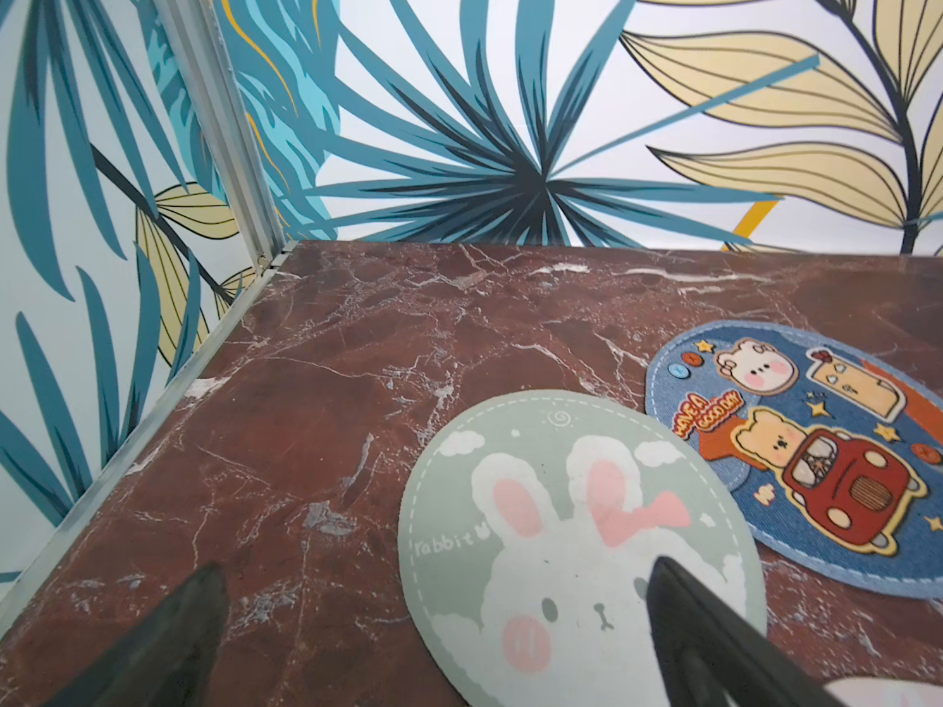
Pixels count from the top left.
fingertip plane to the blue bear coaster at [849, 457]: 4.9 inches
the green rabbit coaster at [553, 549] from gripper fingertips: 5.8 inches
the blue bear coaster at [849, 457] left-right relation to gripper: right
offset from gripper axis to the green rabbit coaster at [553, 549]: right 2.4 inches, down 4.0 inches
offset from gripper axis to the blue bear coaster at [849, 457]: right 9.4 inches, down 3.2 inches
